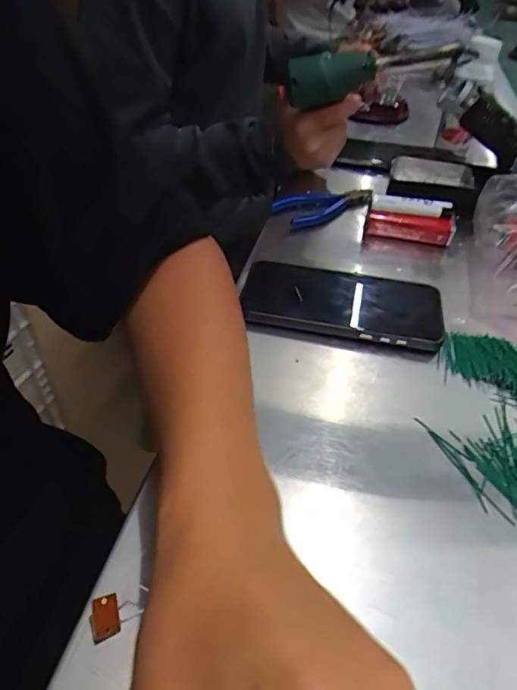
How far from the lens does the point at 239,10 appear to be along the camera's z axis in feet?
2.16

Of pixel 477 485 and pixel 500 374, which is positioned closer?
pixel 477 485

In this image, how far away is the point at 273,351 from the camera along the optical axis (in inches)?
14.63

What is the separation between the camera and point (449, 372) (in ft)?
1.20

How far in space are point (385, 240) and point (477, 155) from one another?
0.27 meters

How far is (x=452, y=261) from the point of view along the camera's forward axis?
482mm

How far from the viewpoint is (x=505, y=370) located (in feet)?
1.18

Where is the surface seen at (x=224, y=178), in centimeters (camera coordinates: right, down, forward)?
(-4.6, -22.3, 65.4)

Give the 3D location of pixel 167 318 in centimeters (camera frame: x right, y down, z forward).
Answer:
(-5.7, -1.6, 30.3)

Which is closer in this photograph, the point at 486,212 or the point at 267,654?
the point at 267,654

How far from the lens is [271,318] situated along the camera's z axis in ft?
1.28

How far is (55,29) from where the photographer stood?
256 millimetres

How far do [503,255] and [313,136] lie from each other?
24.3 centimetres

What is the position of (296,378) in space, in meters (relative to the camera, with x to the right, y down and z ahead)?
(0.027, 0.025, 0.355)

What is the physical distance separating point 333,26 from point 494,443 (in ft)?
5.51

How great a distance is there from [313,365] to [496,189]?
0.923 feet

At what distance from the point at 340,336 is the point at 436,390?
81 millimetres

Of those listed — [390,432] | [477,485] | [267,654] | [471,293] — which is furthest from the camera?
[471,293]

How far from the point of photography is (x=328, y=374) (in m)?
0.36

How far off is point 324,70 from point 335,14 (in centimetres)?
134.1

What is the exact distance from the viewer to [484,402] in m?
0.35

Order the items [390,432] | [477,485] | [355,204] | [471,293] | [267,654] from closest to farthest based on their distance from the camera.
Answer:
[267,654] → [477,485] → [390,432] → [471,293] → [355,204]

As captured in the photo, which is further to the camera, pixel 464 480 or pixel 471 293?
pixel 471 293
